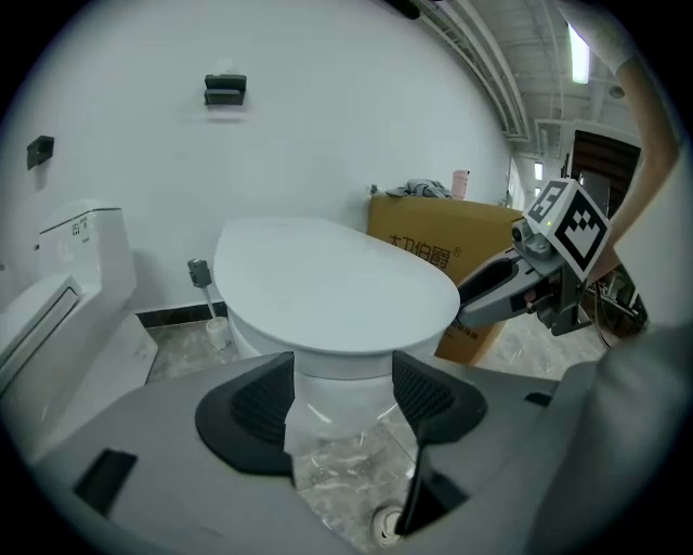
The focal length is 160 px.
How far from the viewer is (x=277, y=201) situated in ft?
2.332

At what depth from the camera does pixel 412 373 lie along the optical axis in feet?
0.225

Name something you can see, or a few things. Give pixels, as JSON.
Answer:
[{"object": "lid", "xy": [336, 287]}]

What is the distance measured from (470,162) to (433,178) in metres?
0.893

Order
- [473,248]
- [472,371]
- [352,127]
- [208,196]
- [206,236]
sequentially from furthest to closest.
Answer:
[352,127], [206,236], [208,196], [473,248], [472,371]

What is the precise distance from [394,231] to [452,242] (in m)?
0.311

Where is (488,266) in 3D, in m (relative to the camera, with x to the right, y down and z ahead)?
(0.190, -0.012, 0.177)

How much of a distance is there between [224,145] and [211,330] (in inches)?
30.95

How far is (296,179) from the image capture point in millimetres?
710

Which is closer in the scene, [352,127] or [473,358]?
[473,358]

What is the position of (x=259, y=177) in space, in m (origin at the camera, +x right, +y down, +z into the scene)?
(-0.391, -0.443, 0.626)

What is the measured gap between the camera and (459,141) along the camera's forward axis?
1.185 m

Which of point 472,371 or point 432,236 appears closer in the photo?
point 472,371

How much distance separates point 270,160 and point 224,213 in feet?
1.028

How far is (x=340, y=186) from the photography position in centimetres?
83.4

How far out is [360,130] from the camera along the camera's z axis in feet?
2.438

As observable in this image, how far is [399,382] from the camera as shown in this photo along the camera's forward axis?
80 mm

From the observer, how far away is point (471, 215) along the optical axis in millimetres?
478
